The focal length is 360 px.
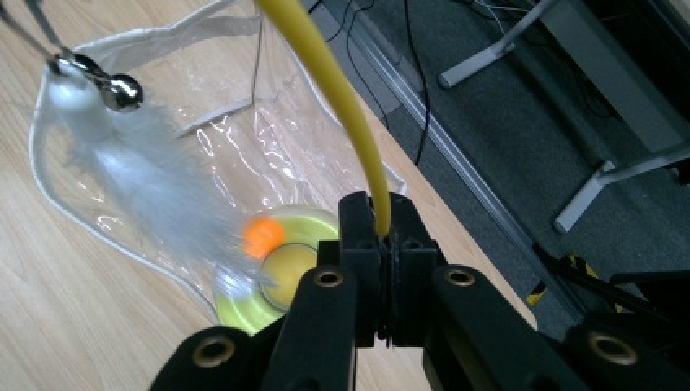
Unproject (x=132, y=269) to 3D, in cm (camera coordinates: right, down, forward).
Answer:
(-24.0, 8.4, 39.9)

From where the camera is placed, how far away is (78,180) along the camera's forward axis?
40.8 cm

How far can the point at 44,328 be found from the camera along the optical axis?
36.1 centimetres

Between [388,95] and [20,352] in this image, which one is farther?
[388,95]

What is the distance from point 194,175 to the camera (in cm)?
44.4

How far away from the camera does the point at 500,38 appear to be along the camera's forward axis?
65.33 inches

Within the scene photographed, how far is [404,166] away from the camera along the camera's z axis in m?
0.545

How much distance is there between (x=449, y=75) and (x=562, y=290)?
3.175 feet

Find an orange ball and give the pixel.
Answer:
(262, 235)

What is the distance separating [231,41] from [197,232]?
0.926 feet

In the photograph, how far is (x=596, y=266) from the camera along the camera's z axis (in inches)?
57.55

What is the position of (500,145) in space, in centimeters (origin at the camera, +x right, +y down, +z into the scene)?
(65.5, -20.7, 148.2)

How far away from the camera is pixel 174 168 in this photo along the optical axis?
1.431 feet

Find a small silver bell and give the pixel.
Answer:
[122,90]

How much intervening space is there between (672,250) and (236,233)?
2.034 metres

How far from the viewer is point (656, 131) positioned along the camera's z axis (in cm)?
134.5

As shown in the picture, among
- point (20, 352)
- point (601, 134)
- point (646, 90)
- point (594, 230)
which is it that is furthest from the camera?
point (601, 134)

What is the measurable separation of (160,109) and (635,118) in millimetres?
1666

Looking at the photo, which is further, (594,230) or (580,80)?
(580,80)
